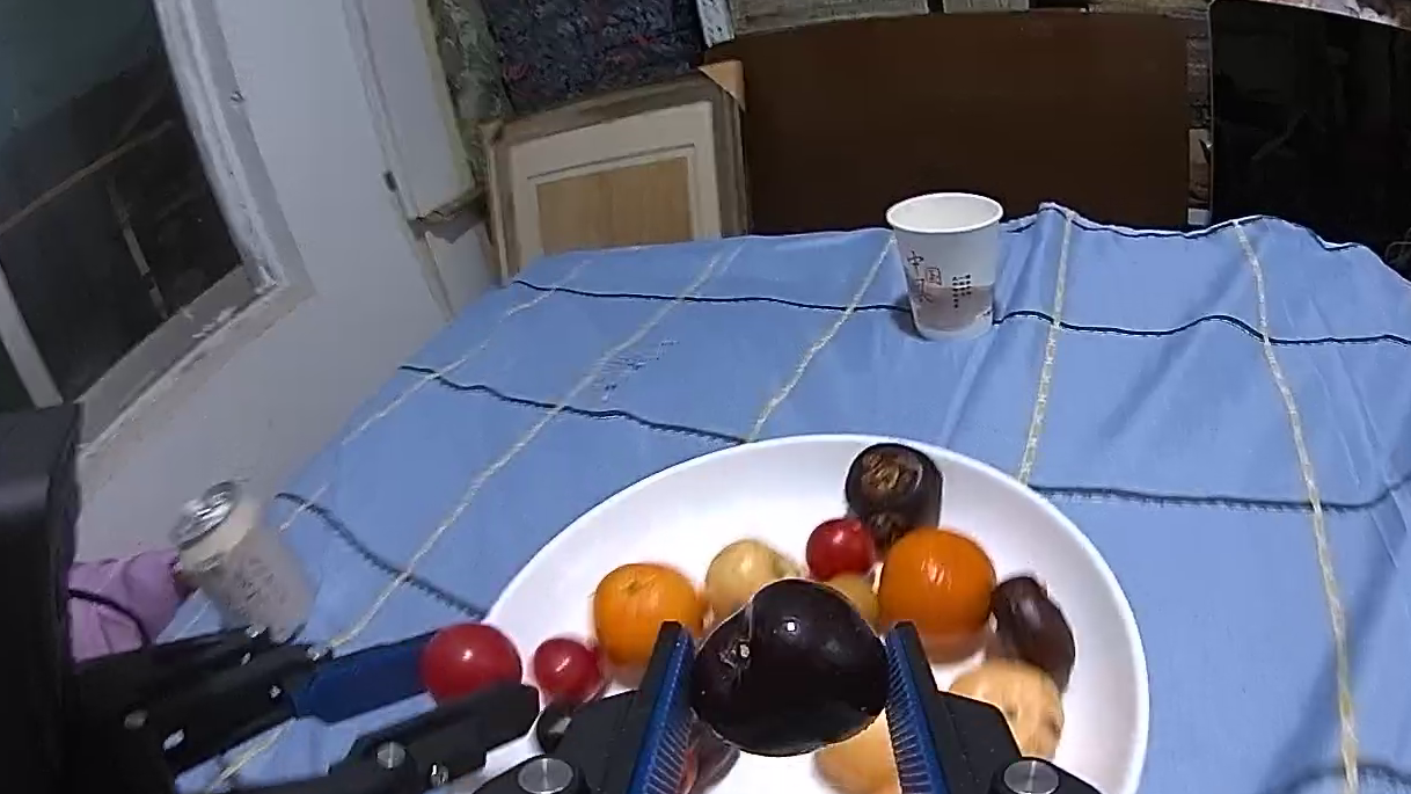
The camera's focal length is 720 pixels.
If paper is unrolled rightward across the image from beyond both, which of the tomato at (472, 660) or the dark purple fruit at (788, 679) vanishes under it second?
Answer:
the dark purple fruit
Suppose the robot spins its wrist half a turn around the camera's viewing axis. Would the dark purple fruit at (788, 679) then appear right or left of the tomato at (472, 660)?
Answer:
left
